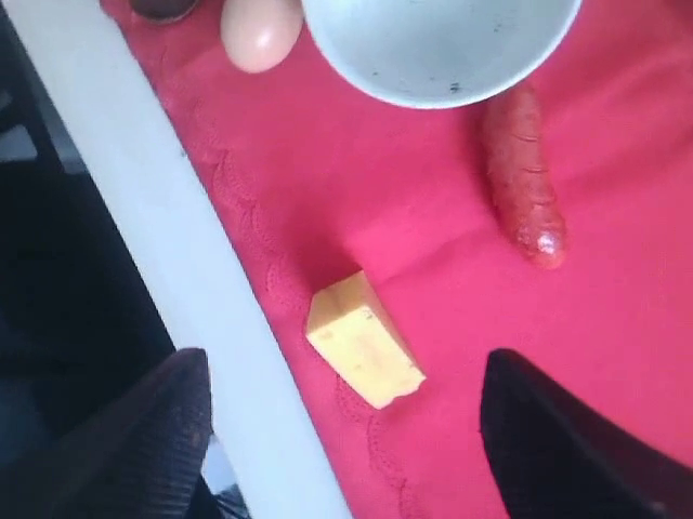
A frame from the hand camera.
Along the line the hand is pointing, how far ahead of the fingertips does the red sausage near (533, 222) lie?
A: 3.7 inches
B: 5.7 inches
=> B
Distance between end-effector fingertips and the cup near (413, 53)?
A: 8.7 inches
B: 18.0 inches
C: 77.0 inches
D: 37.2 inches
=> A
The gripper needs to line up with the red sausage near (533, 222); what side-to-side move does that take?
A: 3.6 inches right
B: 3.6 inches left
=> A
Determine the axial distance between the fingertips and the red cloth near (328, 181).
A: 7.7 inches
B: 0.9 inches
C: 3.8 inches
D: 1.9 inches
=> A
The red cloth near (328, 181) sideways from the fingers: how far?
=> 0.3 inches left
